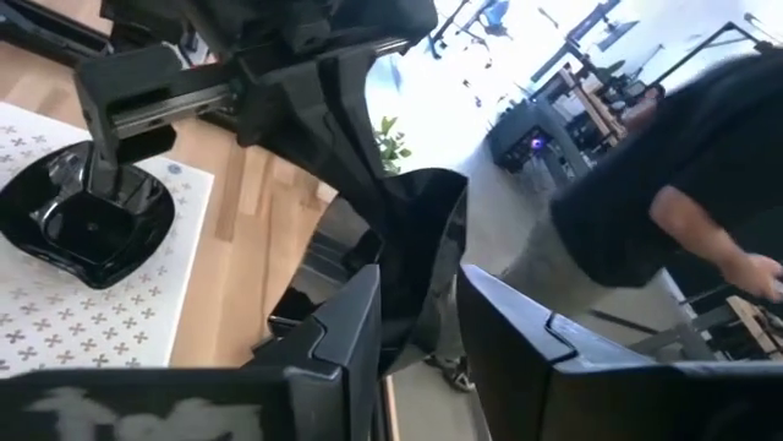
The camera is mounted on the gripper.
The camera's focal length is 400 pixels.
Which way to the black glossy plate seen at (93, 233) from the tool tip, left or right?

left

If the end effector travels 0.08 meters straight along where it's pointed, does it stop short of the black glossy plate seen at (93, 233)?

yes

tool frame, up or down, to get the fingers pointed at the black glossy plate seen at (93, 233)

down

